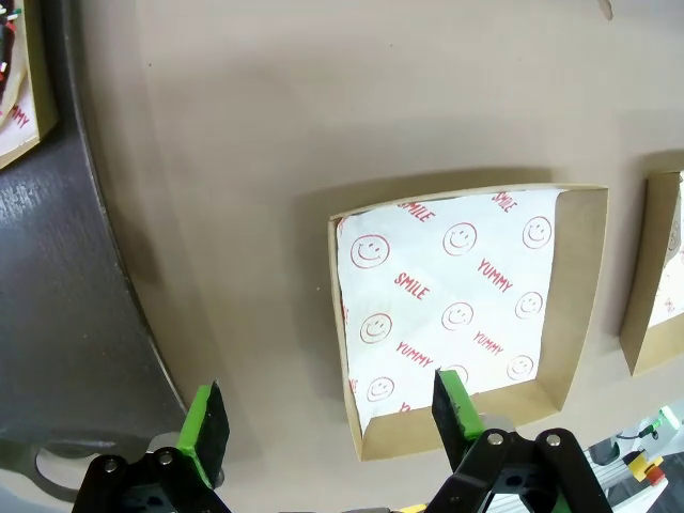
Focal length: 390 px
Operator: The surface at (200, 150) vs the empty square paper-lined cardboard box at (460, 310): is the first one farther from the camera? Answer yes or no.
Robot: No.
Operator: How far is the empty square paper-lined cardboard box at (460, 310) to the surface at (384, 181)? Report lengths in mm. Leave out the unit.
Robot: 84
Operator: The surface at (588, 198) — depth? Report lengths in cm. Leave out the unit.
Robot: 16.1
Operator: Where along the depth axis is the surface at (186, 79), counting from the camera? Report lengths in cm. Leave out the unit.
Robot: 14.7
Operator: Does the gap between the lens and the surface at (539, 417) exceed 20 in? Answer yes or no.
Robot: No.
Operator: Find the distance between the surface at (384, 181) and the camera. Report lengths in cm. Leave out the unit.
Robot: 17.4
